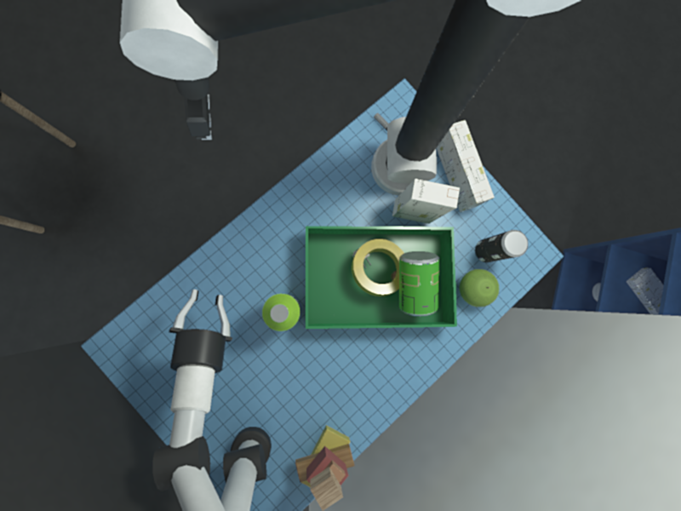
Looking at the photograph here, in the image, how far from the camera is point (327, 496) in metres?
0.69

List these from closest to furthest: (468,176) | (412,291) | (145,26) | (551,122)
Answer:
(145,26) < (412,291) < (468,176) < (551,122)

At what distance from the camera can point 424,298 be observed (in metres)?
0.77

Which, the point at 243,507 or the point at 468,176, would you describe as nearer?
the point at 243,507

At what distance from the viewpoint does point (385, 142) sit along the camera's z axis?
0.89 metres

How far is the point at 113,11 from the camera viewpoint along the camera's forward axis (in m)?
1.81

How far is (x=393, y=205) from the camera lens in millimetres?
915

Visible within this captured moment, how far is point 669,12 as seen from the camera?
206.3 centimetres

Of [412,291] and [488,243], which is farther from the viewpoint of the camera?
[488,243]

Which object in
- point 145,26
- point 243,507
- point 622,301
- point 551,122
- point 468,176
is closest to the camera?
point 145,26

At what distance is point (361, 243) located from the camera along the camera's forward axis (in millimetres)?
897

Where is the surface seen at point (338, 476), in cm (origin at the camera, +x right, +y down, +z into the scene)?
(-0.4, 38.8, 73.0)

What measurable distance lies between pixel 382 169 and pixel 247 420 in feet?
1.94

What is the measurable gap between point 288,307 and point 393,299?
0.856 feet

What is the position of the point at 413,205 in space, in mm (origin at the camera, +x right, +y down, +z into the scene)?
(139, -95, 793)

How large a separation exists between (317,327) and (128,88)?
5.145 feet

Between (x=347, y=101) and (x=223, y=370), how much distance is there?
4.603 ft

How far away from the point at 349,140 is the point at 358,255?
10.66 inches

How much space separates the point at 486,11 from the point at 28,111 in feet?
5.39

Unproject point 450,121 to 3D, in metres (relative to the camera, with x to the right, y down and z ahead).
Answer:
(0.159, -0.194, 0.600)

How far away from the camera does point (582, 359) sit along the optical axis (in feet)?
2.95

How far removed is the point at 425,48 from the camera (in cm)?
192.8

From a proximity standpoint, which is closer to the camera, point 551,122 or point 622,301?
point 622,301
